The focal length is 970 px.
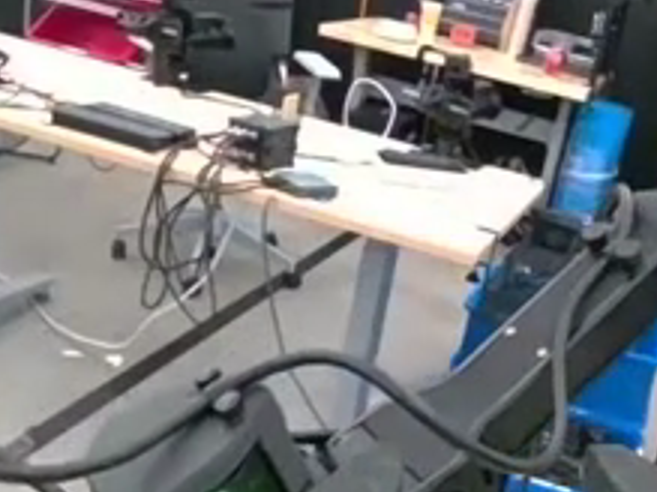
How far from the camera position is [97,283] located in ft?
10.823

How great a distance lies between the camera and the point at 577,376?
0.457 meters

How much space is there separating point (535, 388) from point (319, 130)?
82.08 inches

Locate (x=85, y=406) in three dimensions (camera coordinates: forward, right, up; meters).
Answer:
(2.592, -0.635, -0.427)

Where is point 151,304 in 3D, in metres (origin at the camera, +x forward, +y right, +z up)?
(3.213, -0.568, -0.196)

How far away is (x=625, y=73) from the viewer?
4136mm

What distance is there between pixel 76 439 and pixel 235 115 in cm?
89.1

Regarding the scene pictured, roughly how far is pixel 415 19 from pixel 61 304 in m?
2.259

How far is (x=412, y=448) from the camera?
44.0cm

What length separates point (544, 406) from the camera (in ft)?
1.479

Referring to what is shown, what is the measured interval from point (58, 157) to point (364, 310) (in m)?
2.460

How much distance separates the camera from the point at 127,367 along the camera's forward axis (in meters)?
2.816

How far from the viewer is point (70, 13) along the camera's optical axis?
493.1 centimetres

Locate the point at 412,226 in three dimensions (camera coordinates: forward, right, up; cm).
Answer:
(194.7, 17.1, 3.6)

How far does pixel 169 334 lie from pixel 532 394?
2661 mm

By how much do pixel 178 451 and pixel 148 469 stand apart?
0.013 m

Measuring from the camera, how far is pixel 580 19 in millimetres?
4391

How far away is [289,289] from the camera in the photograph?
11.410 ft
